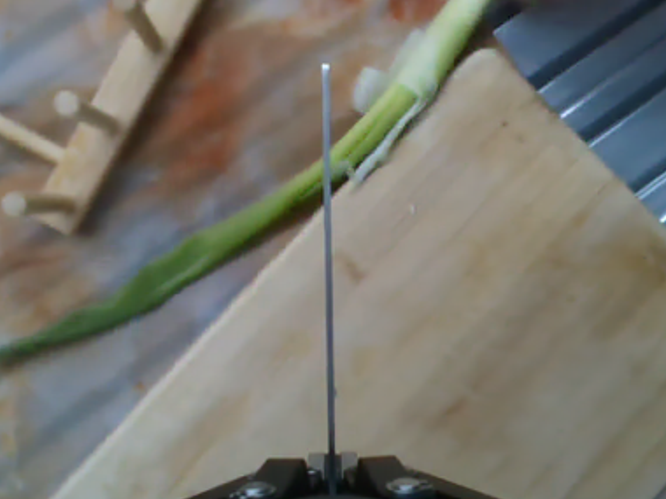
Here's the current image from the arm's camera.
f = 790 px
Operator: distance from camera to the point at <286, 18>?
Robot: 16in
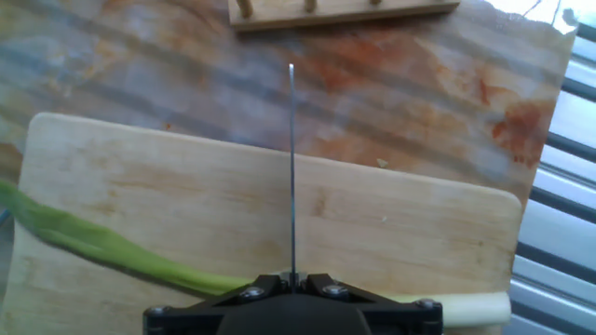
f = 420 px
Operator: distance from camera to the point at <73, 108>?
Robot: 12in
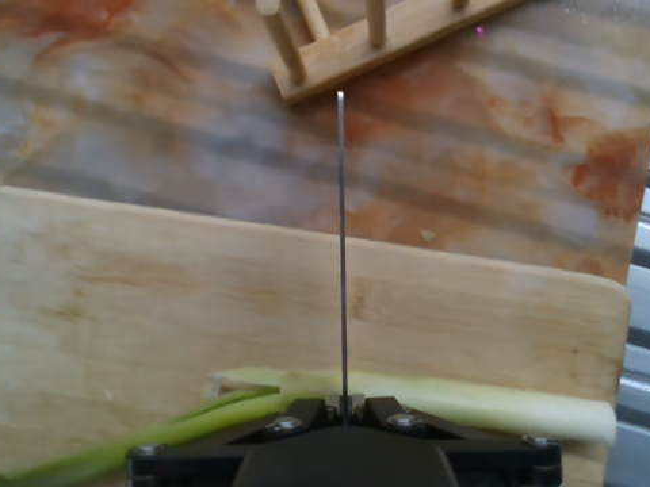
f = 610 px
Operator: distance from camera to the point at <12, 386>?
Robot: 13in
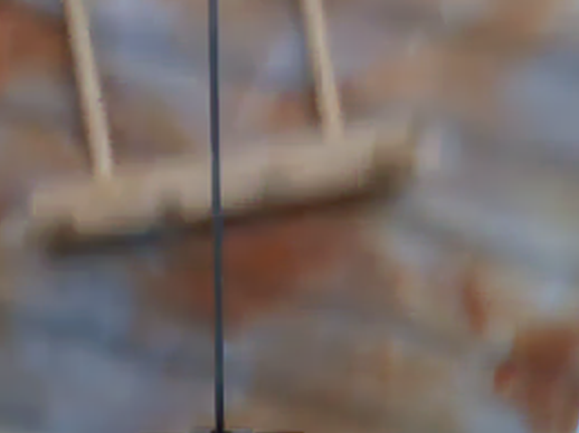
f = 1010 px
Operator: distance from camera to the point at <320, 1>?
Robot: 16in
